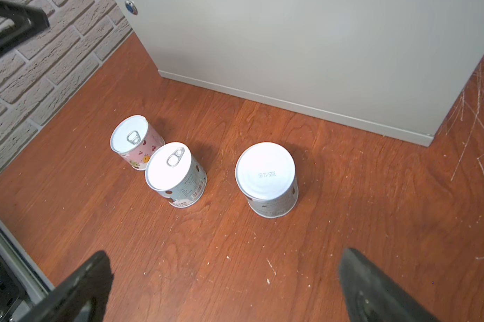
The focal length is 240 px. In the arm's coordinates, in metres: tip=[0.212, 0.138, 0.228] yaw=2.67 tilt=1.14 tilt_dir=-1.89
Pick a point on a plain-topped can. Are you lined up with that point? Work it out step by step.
Plain-topped can: at (267, 176)
Where the gripper would land, going straight down: (285, 298)
Gap right in the picture ≈ 0.002 m
Gap up in the picture ≈ 0.115 m
Picture right, in the arm's axes = (cos(yaw), sin(yaw)) = (cos(2.67), sin(2.67)) = (-0.891, 0.454)
Picture up, in the arm's axes = (-sin(yaw), cos(yaw)) = (-0.454, -0.891)
Move = gap right · picture right + gap up · picture up = 0.002 · (-0.891, 0.454) + 0.115 · (-0.454, -0.891) = (-0.054, -0.102) m
Target = tip + move = (0.212, 0.138) + (-0.054, -0.102) = (0.158, 0.036) m
Length of the move = √((-0.054)² + (-0.102)²) = 0.115 m
Lined up (within 0.02 m)? 0.115 ≥ 0.02, so no
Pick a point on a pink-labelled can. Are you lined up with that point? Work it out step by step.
Pink-labelled can: at (137, 143)
Where the gripper would land, going straight down: (285, 298)
Gap right in the picture ≈ -0.205 m
Gap up in the picture ≈ 0.205 m
Picture right, in the arm's axes = (cos(yaw), sin(yaw)) = (cos(2.67), sin(2.67)) = (-0.891, 0.454)
Picture up, in the arm's axes = (-sin(yaw), cos(yaw)) = (-0.454, -0.891)
Move = gap right · picture right + gap up · picture up = -0.205 · (-0.891, 0.454) + 0.205 · (-0.454, -0.891) = (0.090, -0.276) m
Target = tip + move = (0.212, 0.138) + (0.090, -0.276) = (0.302, -0.138) m
Length of the move = √(0.090² + (-0.276)²) = 0.290 m
Lined up (within 0.02 m)? 0.290 ≥ 0.02, so no
